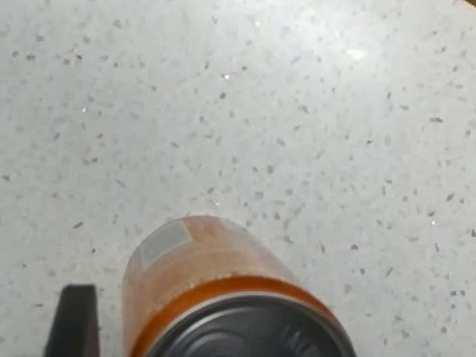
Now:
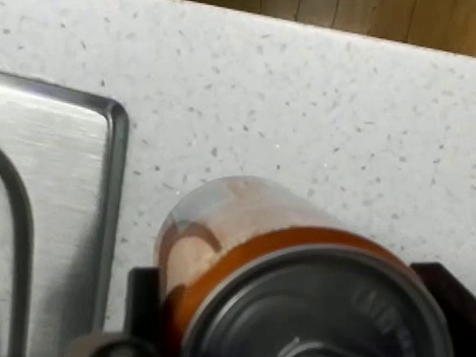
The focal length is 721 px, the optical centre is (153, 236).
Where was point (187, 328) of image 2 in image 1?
moved
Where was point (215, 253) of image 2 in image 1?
moved
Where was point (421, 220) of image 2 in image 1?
[176, 21]
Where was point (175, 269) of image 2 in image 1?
moved
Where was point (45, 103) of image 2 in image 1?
out of view
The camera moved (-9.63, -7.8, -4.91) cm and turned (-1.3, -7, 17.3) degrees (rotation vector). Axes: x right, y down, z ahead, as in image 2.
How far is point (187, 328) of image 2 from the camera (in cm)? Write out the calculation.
In image 1: it moved, so can't triangulate
Depth ≈ 13.1 cm
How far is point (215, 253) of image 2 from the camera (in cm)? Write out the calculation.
In image 1: it moved, so can't triangulate
Depth ≈ 14.1 cm
